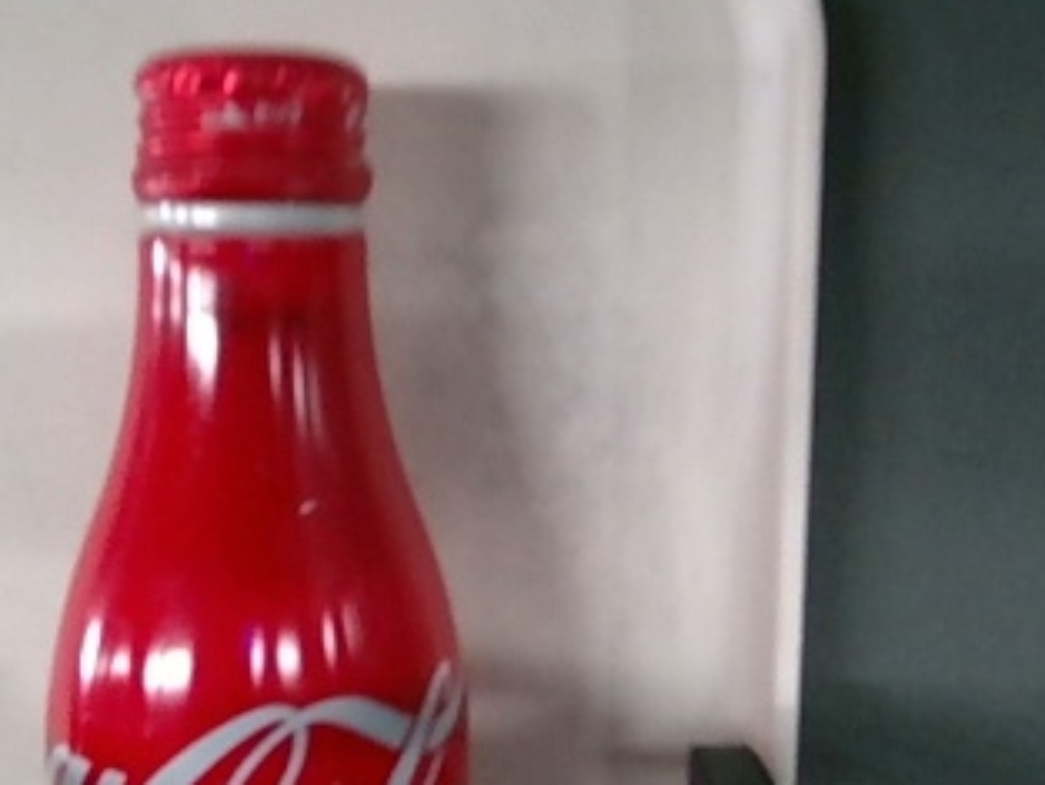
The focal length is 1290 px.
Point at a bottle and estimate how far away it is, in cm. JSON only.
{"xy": [262, 676], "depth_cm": 14.6}
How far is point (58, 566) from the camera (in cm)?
21.2
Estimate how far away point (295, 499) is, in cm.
15.3
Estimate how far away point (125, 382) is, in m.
0.207
